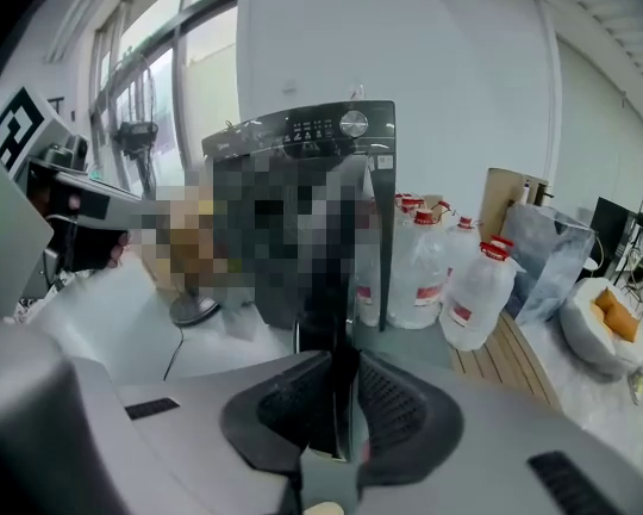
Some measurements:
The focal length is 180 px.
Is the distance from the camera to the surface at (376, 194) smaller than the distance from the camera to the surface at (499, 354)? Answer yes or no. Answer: Yes
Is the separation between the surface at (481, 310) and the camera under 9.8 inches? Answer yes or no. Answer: No
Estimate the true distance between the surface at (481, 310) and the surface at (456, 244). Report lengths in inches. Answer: My estimate is 14.9 inches.
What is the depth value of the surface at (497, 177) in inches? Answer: Looks like 34.8 inches.
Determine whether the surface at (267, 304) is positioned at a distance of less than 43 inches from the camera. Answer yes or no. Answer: Yes
